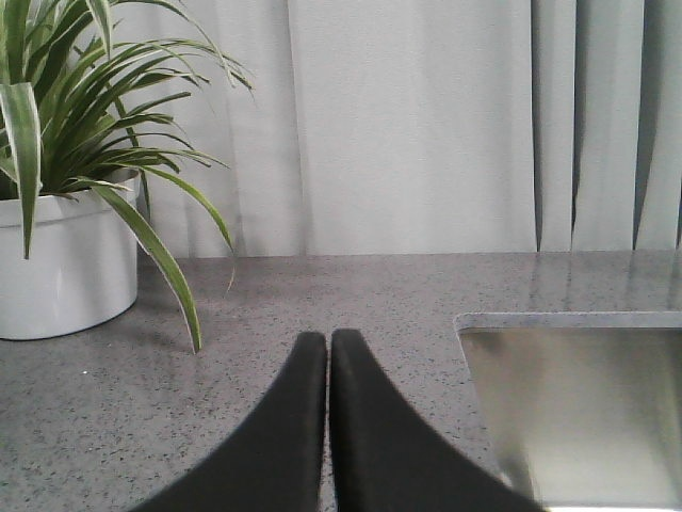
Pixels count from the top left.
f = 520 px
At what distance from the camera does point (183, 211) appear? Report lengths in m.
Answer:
Around 0.683 m.
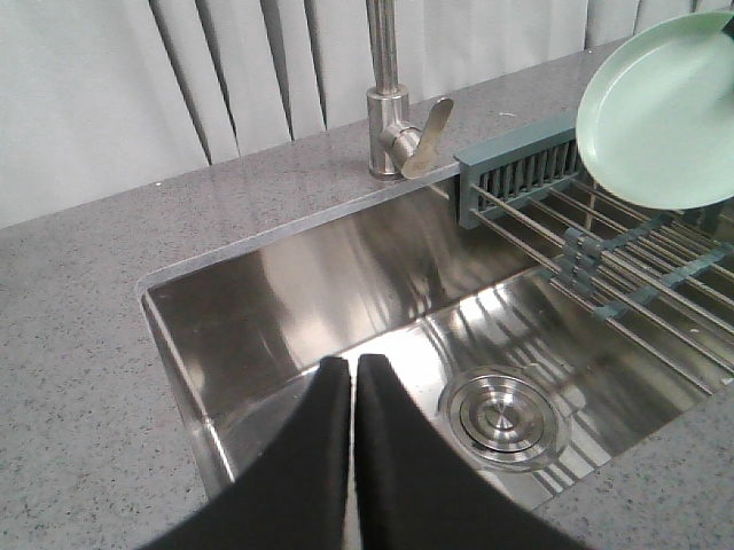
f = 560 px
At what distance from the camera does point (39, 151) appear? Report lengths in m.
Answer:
Around 0.595 m.
